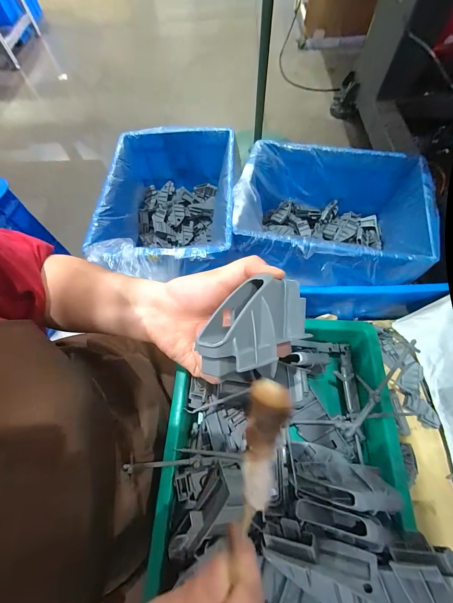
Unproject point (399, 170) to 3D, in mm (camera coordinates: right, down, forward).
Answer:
(558, -421, 828)

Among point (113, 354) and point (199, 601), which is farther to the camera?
point (113, 354)

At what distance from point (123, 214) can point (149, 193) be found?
33.9 cm

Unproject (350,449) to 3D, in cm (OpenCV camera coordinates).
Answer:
(15.9, 19.0, 33.1)

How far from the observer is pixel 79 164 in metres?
1.406

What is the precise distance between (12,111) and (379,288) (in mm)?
2272

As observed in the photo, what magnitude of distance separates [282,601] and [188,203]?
1.093 m

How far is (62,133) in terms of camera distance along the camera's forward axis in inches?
57.69

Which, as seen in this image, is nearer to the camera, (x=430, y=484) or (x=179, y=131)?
(x=430, y=484)

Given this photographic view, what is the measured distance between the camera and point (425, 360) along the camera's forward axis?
77.5cm

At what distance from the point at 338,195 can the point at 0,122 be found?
6.735ft

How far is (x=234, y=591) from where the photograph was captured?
145 mm

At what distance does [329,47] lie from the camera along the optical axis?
162.6 cm

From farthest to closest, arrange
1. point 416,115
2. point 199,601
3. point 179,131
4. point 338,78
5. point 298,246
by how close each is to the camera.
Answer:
point 338,78 > point 416,115 > point 179,131 > point 298,246 > point 199,601

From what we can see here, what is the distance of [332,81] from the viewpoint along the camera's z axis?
1.772m

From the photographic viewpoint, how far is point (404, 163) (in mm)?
804

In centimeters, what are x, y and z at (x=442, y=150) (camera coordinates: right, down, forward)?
(101.5, -71.2, 121.1)

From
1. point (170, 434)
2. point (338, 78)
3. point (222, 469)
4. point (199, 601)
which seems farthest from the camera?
point (338, 78)

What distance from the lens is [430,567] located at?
20.9 cm

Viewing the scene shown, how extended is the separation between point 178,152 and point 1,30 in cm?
193.2

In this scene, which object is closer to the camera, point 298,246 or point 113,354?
point 113,354

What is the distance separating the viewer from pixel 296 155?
2.858 feet

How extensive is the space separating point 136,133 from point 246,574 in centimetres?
115.5
